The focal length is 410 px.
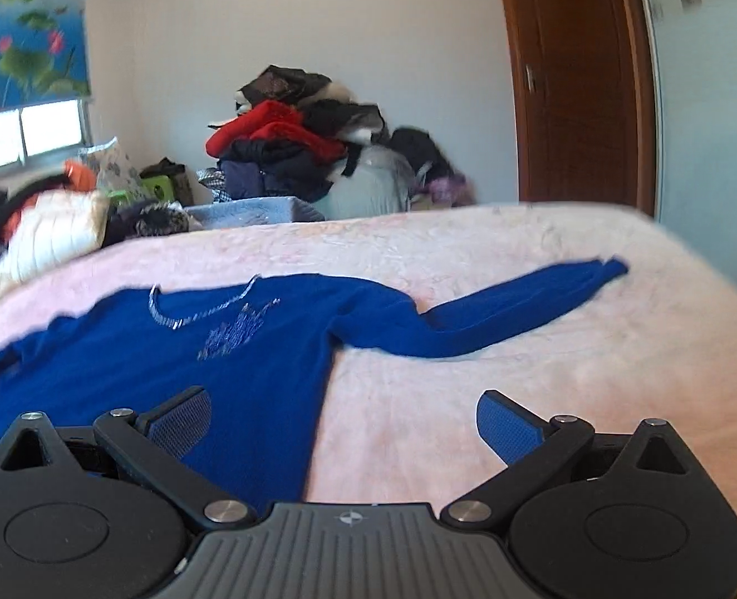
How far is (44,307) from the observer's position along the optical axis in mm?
592

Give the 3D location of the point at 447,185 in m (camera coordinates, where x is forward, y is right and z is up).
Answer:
(2.127, 0.426, 0.608)

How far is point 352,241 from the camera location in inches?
28.35

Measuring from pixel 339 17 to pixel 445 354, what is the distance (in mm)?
2493

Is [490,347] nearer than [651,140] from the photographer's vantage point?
Yes

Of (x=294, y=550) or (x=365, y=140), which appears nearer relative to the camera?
(x=294, y=550)

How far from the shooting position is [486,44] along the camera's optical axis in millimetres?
2032

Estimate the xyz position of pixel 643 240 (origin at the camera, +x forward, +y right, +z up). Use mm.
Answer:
(570, 454, 94)

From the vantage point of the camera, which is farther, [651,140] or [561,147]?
[561,147]

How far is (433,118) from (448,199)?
1.848ft

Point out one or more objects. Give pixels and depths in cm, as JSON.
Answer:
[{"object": "bed", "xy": [549, 376], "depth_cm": 32.8}]

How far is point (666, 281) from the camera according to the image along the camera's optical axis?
435mm

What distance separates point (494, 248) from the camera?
0.62 meters

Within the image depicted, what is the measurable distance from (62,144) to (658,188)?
3.23 m

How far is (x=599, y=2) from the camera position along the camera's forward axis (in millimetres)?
1697

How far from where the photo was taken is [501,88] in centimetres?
213.5

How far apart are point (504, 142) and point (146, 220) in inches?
81.13

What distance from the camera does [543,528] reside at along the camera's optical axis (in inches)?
2.03
